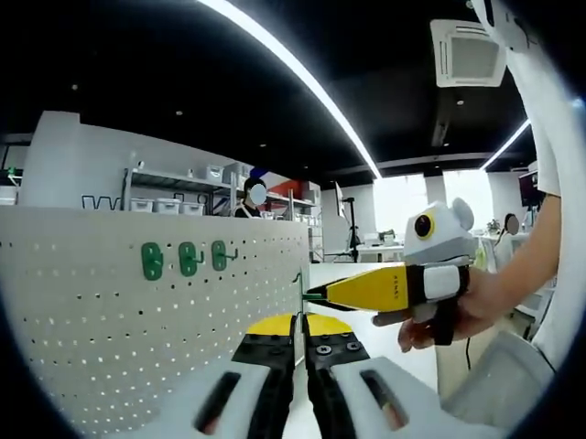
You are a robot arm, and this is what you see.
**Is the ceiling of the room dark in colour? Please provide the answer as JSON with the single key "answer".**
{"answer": "yes"}

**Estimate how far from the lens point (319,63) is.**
1.599 metres

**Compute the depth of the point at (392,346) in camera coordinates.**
0.427 metres

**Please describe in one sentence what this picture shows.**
The picture shows a gripper in front of a perforated board in an indoor workspace, with a hand at the right holding a yellow and white gripping device.

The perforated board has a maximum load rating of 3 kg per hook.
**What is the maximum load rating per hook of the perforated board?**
The maximum load rating of the perforated board is 3 kg per hook.

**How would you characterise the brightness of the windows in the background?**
Very bright and overexposed.

